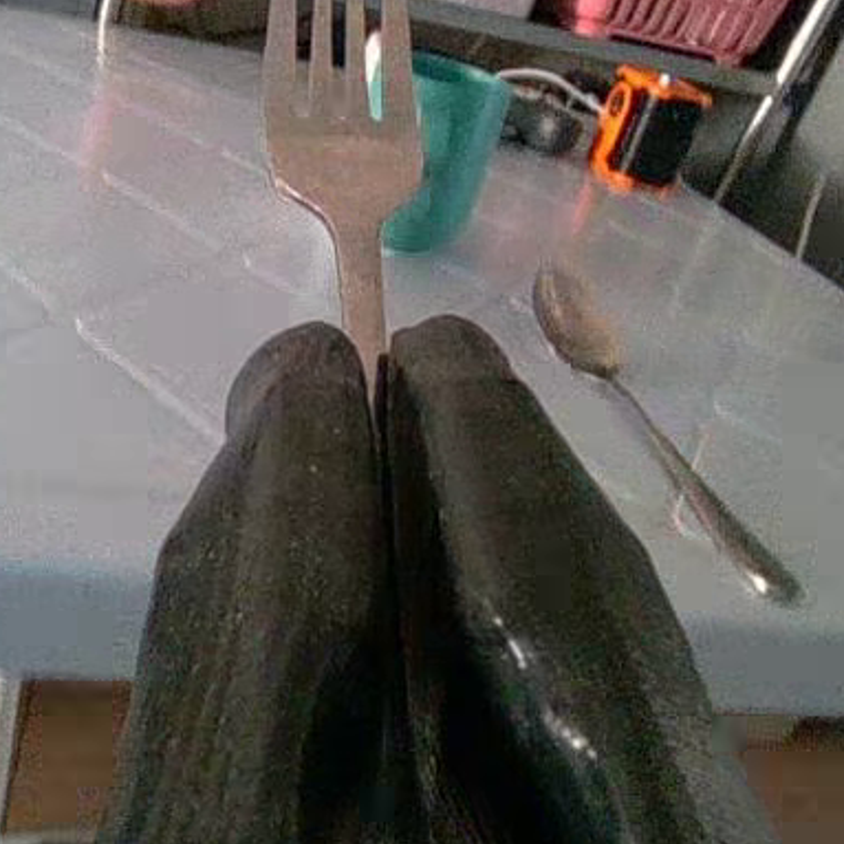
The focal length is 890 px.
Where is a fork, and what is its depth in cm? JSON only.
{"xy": [349, 164], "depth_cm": 12.9}
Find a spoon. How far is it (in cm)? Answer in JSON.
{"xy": [576, 327], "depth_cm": 40.0}
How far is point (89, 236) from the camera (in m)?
0.40
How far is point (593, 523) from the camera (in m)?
0.07
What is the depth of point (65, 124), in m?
0.54
